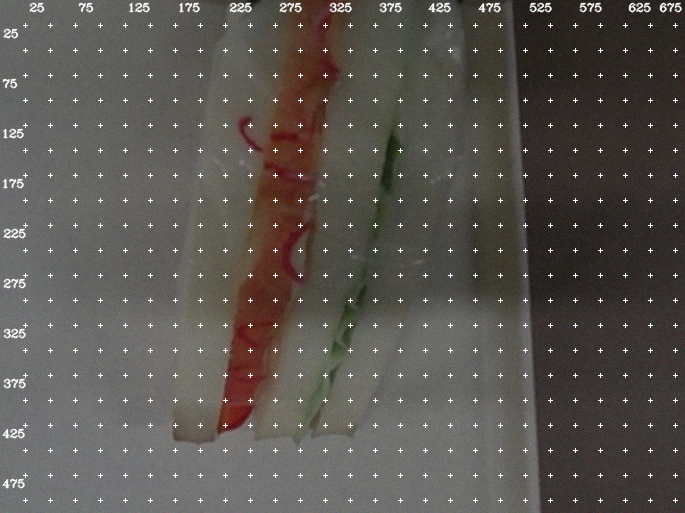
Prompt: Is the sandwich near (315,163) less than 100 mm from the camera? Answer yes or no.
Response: no

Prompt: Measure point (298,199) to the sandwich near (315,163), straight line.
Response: about 8 mm

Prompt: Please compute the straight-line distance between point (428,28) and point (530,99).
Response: about 115 mm

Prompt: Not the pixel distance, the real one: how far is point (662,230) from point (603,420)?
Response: about 63 mm

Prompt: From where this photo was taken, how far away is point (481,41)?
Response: about 223 mm

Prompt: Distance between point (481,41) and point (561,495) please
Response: about 139 mm

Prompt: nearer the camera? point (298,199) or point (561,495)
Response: point (298,199)

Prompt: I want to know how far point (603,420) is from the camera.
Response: about 218 mm

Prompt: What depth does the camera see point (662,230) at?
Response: about 230 mm

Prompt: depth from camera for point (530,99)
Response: about 228 mm

